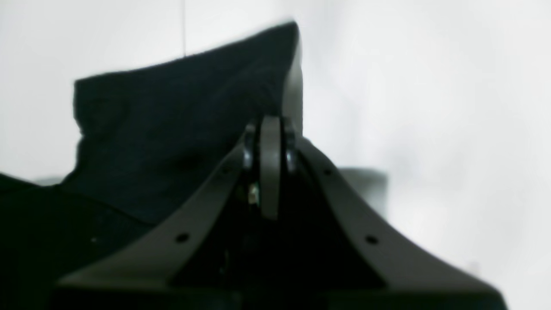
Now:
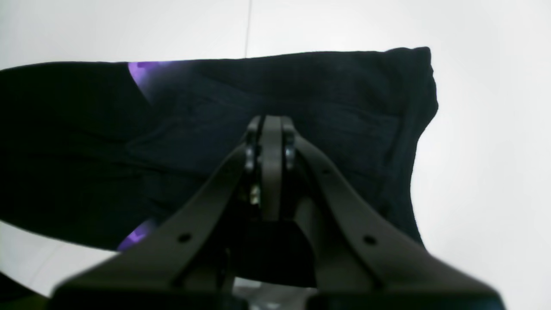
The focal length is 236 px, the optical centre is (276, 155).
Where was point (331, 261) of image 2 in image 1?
on the gripper
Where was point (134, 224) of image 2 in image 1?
out of view
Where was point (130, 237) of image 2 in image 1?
out of view
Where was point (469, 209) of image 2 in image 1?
out of view
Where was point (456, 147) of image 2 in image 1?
out of view
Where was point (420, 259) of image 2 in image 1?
on the gripper
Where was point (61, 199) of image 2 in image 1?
out of view
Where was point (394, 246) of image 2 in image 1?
on the gripper
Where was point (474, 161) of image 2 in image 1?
out of view
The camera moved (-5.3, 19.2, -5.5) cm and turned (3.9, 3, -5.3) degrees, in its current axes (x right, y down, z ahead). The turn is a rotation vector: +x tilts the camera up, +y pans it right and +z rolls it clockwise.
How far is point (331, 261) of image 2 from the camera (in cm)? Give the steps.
Same point in image 1: it moves with the camera, so can't triangulate
Estimated depth ≈ 7.0 cm
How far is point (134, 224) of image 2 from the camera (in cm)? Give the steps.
Same point in image 1: out of view, so can't triangulate
Estimated depth ≈ 19.4 cm
